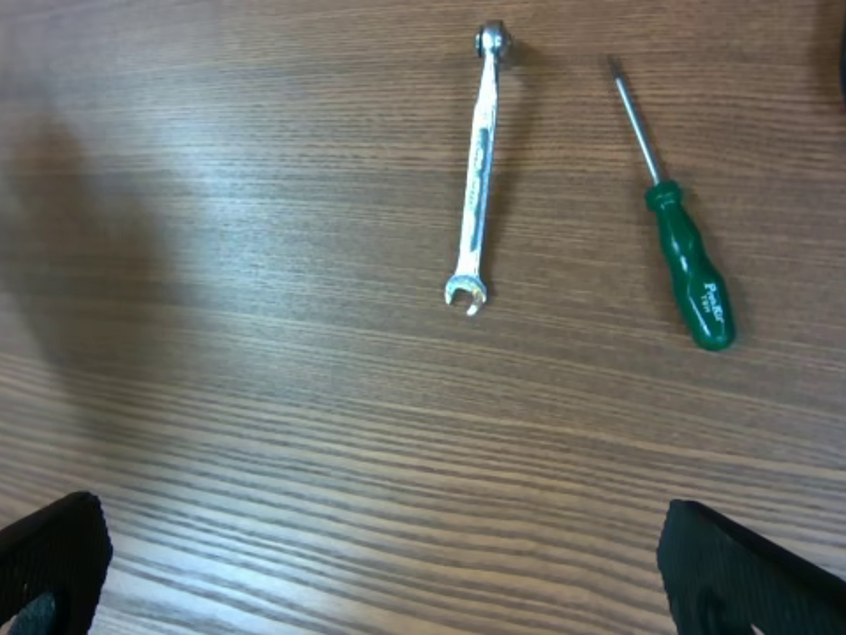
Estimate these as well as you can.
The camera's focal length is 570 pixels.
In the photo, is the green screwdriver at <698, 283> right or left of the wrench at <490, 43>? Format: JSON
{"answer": "right"}
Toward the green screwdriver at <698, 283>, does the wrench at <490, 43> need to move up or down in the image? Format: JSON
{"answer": "down"}
